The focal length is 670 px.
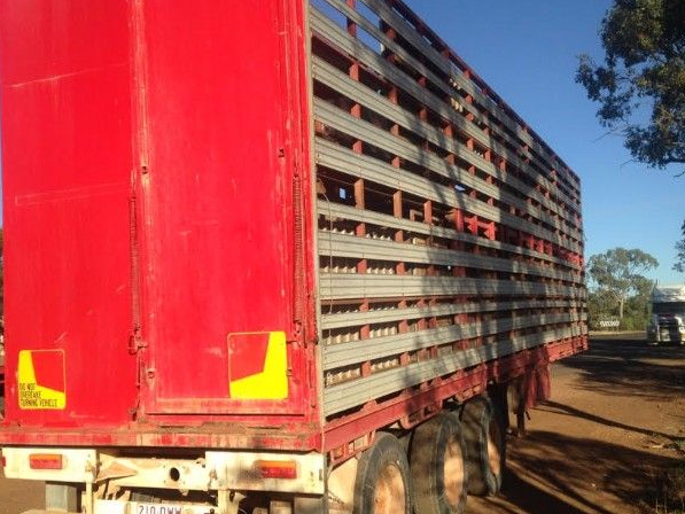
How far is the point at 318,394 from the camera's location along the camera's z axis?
11.8ft

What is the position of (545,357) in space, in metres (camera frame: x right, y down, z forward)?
(3.20, 1.58, 10.51)

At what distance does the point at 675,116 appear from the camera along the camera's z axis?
13.5m

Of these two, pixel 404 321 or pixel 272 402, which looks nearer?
pixel 272 402

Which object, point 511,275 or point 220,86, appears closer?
point 220,86

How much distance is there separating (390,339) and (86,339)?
198 centimetres

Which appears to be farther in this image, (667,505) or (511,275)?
(511,275)

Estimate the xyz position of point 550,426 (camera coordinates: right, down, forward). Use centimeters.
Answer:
(369, 301, 1183)

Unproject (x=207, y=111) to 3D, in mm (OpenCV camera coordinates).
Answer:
(-803, -861, 4000)

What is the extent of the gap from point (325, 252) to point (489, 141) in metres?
4.25

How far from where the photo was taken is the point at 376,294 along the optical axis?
4421 millimetres

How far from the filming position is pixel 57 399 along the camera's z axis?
427cm

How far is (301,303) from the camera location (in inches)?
143

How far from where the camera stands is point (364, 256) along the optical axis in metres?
4.28

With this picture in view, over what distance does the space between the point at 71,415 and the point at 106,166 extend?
1.59m

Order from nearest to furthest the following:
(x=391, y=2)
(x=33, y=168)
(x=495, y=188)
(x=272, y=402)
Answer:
(x=272, y=402) < (x=33, y=168) < (x=391, y=2) < (x=495, y=188)

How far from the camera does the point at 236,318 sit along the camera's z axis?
12.6 feet

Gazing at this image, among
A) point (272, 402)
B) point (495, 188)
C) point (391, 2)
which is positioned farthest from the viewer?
point (495, 188)

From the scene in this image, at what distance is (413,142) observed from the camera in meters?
5.54

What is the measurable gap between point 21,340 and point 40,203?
899mm

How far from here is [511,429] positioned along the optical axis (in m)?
11.1

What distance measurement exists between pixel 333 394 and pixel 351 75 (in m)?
2.09

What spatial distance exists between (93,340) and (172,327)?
586mm
